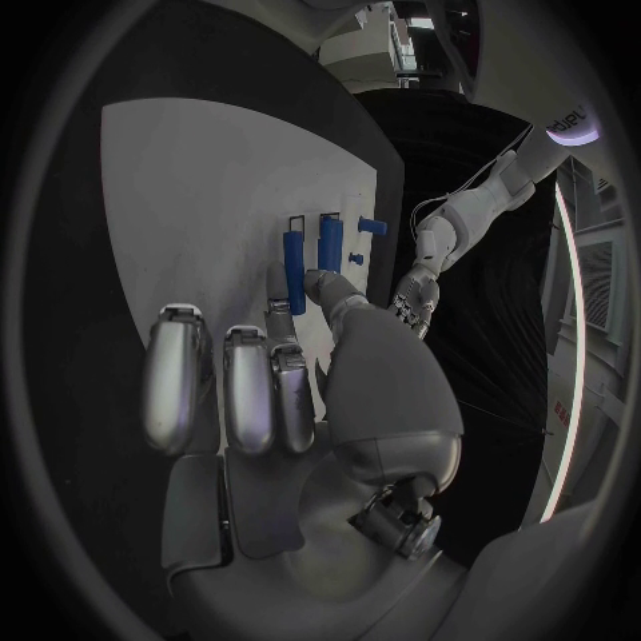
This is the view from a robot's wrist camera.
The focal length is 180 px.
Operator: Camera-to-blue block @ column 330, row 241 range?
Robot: It's roughly 6.5 inches from the lens.
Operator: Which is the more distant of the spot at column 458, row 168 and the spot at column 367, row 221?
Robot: The spot at column 458, row 168 lies farther out.
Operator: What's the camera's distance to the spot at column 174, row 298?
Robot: I'd estimate 3.3 inches.
